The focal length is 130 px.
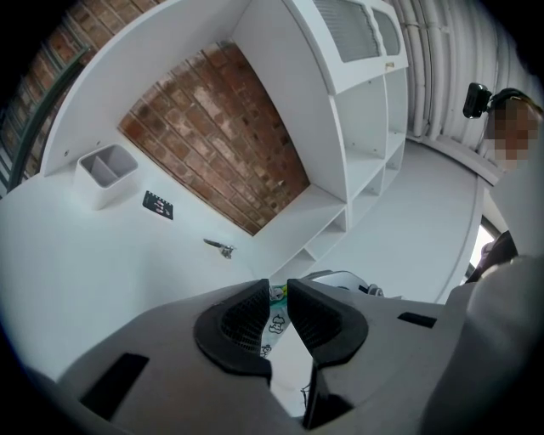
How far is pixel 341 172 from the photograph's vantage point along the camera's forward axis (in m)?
0.39

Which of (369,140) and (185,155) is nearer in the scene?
(185,155)

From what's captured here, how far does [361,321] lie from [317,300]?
3.1cm

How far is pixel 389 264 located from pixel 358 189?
50.8cm

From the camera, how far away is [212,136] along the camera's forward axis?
39.5 cm

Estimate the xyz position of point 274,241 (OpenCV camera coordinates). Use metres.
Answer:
(0.001, 0.118, 0.576)

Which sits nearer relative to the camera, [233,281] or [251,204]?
[233,281]

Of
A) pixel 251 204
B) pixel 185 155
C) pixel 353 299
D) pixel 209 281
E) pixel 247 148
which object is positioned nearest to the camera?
pixel 353 299

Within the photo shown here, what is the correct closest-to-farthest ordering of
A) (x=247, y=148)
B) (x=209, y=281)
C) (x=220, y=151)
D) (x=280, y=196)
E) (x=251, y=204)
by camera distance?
(x=209, y=281) → (x=220, y=151) → (x=247, y=148) → (x=251, y=204) → (x=280, y=196)

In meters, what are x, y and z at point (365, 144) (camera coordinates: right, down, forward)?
(0.455, -0.363, 0.522)

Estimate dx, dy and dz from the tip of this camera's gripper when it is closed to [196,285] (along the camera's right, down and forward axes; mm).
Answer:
(-190, 111, 144)

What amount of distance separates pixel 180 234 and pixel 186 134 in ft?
1.09

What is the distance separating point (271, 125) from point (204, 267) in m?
0.57

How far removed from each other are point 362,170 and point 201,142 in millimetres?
690

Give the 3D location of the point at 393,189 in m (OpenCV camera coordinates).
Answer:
(0.841, -0.184, 0.709)

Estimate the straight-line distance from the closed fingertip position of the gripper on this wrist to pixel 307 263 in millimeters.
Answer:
670

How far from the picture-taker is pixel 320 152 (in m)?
0.41

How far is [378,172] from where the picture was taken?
0.57 meters

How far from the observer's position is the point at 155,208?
286mm

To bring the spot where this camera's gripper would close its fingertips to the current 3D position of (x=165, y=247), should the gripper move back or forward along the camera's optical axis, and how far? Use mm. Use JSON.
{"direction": "forward", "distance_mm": 140}

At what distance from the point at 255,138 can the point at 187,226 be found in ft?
1.38

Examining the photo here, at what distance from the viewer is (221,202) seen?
56.2 centimetres

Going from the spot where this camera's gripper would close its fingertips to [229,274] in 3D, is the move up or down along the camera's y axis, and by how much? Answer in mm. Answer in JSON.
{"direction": "down", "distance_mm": 144}

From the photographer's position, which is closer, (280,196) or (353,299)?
(353,299)

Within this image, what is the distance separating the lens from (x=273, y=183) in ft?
2.11

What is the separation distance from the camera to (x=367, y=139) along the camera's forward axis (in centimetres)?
49.0

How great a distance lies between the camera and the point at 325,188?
0.56 meters
